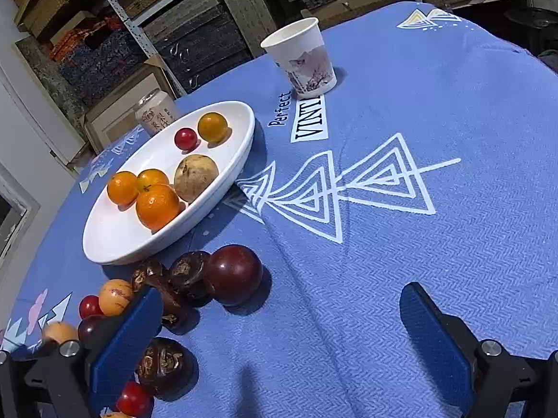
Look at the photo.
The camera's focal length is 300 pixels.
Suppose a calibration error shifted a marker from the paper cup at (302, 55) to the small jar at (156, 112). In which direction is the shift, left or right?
left
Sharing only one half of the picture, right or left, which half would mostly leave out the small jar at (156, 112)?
right
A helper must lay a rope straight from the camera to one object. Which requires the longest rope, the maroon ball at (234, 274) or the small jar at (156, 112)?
the small jar
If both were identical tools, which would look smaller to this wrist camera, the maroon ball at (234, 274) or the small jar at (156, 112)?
the small jar
